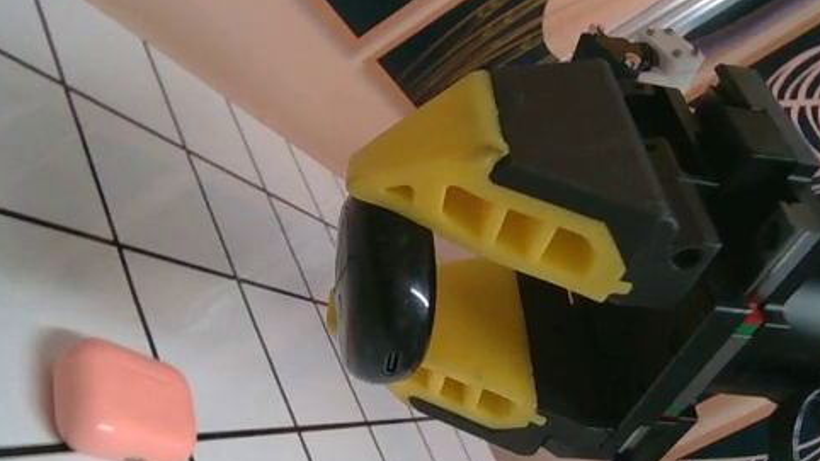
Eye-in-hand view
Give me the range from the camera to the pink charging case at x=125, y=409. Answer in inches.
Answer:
9.4 in
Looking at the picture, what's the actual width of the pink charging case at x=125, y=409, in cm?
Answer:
5.5 cm
